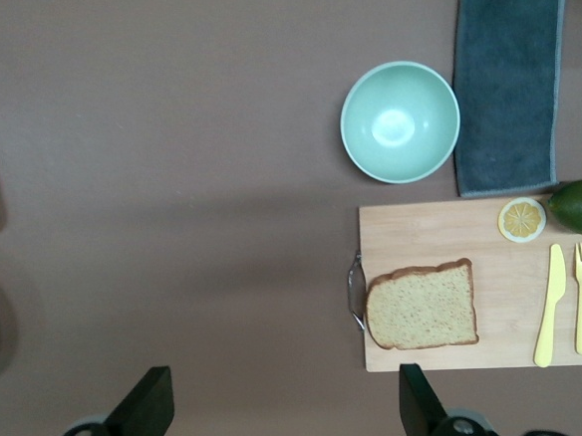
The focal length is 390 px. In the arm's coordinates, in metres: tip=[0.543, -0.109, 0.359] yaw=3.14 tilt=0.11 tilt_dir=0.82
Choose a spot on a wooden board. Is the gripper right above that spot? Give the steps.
Wooden board: at (433, 233)
Going straight down, the gripper lands at: (321, 222)
Gap right in the image ≈ 0.145 m
Gap up in the image ≈ -0.014 m
Image right, in the arm's axes = (cos(yaw), sin(yaw)) = (cos(3.14), sin(3.14)) = (-1.000, 0.002)
Image up, in the arm's axes = (-sin(yaw), cos(yaw)) = (-0.002, -1.000)
Move = gap right × image right + gap up × image up = 0.145 × (-1.000, 0.002) + (-0.014) × (-0.002, -1.000) = (-0.145, 0.014) m
Goal = tip + move = (0.543, -0.109) + (-0.145, 0.014) = (0.398, -0.095) m
Length of the move = √((-0.145)² + 0.014²) = 0.146 m
Lined up (within 0.02 m)? 0.146 ≥ 0.02, so no
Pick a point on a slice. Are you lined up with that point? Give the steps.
Slice: at (420, 308)
Going straight down, the gripper lands at: (321, 222)
Gap right in the image ≈ 0.131 m
Gap up in the image ≈ -0.113 m
Image right, in the arm's axes = (cos(yaw), sin(yaw)) = (cos(3.14), sin(3.14)) = (-1.000, 0.002)
Image up, in the arm's axes = (-sin(yaw), cos(yaw)) = (-0.002, -1.000)
Move = gap right × image right + gap up × image up = 0.131 × (-1.000, 0.002) + (-0.113) × (-0.002, -1.000) = (-0.131, 0.113) m
Goal = tip + move = (0.543, -0.109) + (-0.131, 0.113) = (0.412, 0.004) m
Length of the move = √((-0.131)² + 0.113²) = 0.173 m
Lined up (within 0.02 m)? 0.173 ≥ 0.02, so no
